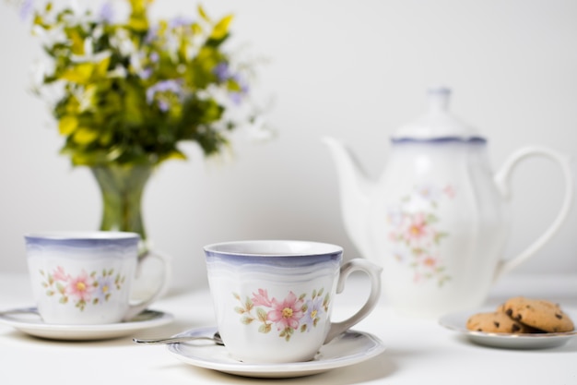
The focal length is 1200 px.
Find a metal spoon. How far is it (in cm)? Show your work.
Location: (179, 340)
Edges: (132, 340), (221, 339)
Apparent size = sqrt((221 - 132)**2 + (340 - 339)**2) = 89 px
Real size ~ 6.3 cm
Distance = focal length * real size / apparent size = 1200 * 6.3 / 89 = 84.9 cm
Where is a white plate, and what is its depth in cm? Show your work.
Location: (321, 361)
Edges: (173, 354), (383, 350)
Apparent size = sqrt((383 - 173)**2 + (354 - 350)**2) = 210 px
Real size ~ 14.3 cm
Distance = focal length * real size / apparent size = 1200 * 14.3 / 210 = 81.7 cm
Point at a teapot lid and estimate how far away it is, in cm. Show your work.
Location: (437, 122)
Edges: (394, 132), (475, 128)
Apparent size = sqrt((475 - 394)**2 + (132 - 128)**2) = 81 px
Real size ~ 7.2 cm
Distance = focal length * real size / apparent size = 1200 * 7.2 / 81 = 106.7 cm
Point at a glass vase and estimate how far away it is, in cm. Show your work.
Location: (123, 198)
Edges: (118, 164), (141, 253)
Apparent size = sqrt((141 - 118)**2 + (253 - 164)**2) = 92 px
Real size ~ 9.1 cm
Distance = focal length * real size / apparent size = 1200 * 9.1 / 92 = 118.7 cm
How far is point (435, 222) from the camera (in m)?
1.049
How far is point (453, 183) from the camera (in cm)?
105.7
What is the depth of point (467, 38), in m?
1.447
